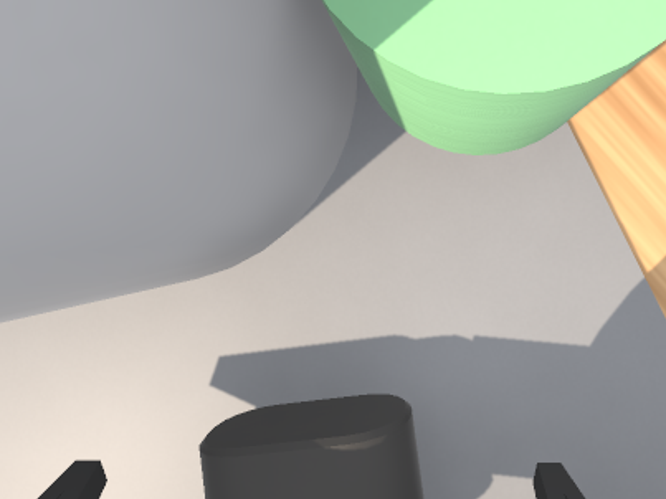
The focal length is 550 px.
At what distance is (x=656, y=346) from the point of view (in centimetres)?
9.7

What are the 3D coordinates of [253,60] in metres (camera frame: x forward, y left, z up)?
(0.055, 0.008, 0.019)

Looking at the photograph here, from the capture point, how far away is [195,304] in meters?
0.115

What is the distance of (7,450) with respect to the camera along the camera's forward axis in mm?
124

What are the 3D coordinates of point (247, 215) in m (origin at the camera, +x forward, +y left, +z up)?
(0.080, 0.012, 0.005)

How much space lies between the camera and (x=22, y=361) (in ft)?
0.402

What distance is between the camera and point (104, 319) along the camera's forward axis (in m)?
0.119

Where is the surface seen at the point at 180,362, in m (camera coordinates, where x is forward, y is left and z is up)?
(0.116, 0.030, -0.022)

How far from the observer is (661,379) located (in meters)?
0.097

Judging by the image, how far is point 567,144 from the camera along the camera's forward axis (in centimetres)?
9.8

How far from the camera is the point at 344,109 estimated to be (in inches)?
3.86

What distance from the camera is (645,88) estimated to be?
3.77 inches
